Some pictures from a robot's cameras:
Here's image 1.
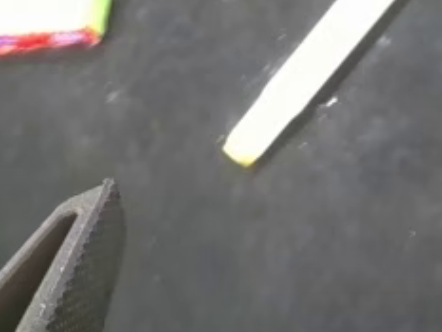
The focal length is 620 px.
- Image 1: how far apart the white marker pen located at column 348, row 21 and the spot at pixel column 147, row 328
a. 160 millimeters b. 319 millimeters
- a
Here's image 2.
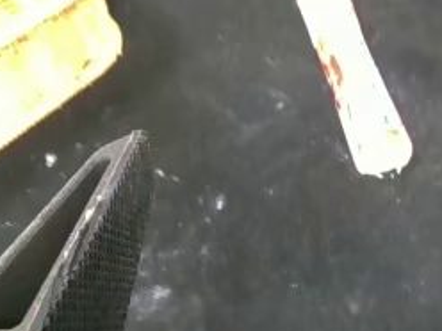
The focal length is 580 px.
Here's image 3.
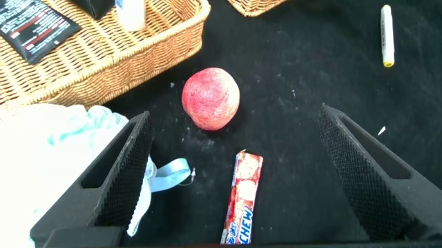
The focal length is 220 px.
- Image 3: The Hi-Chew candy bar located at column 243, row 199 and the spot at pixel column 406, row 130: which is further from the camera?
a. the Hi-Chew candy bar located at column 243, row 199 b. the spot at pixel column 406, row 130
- b
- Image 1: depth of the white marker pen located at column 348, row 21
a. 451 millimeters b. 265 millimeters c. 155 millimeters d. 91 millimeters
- b
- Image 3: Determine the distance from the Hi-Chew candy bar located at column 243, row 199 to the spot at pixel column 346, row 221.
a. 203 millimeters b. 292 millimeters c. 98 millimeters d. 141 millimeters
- d
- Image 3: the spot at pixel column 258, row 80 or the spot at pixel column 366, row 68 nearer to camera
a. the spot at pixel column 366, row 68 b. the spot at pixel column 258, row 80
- b
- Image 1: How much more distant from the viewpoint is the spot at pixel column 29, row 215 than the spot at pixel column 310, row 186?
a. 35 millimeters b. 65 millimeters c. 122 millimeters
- b
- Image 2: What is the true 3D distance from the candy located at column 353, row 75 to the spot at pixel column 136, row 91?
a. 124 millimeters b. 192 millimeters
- a
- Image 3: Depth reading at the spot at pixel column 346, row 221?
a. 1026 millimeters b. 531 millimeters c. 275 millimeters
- c
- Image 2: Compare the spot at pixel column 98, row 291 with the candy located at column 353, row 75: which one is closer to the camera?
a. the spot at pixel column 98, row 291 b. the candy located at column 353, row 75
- a
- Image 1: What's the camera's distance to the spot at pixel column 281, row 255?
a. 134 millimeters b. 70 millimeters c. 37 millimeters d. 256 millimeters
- d
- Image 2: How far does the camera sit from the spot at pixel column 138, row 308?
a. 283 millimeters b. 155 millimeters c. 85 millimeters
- a
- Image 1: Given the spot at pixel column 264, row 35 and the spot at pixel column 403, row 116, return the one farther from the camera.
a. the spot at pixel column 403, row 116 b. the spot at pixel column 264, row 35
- b
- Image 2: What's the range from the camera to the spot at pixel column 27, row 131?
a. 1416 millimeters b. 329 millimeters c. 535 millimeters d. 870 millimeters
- b
